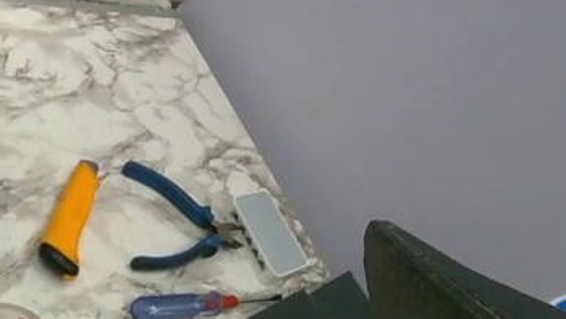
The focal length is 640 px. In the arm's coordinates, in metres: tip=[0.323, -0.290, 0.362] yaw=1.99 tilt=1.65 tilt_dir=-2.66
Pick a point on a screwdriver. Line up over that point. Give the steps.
Screwdriver: at (177, 305)
Spot straight below the gripper: below the image
Offset right in the image ≈ 0.220 m
Offset up in the image ≈ 0.228 m
Image right, in the arm's axes = (cos(yaw), sin(yaw)) = (cos(1.99), sin(1.99)) = (-0.407, 0.913)
Image up, in the arm's axes = (-sin(yaw), cos(yaw)) = (-0.913, -0.407)
Move = offset right × image right + offset up × image up = 0.220 × (-0.407, 0.913) + 0.228 × (-0.913, -0.407) = (-0.298, 0.108) m
Goal = tip + move = (0.323, -0.290) + (-0.298, 0.108) = (0.025, -0.182) m
Length of the move = √((-0.298)² + 0.108²) = 0.317 m
Lined up to begin with (within 0.02 m)? 0.317 ≥ 0.02, so no
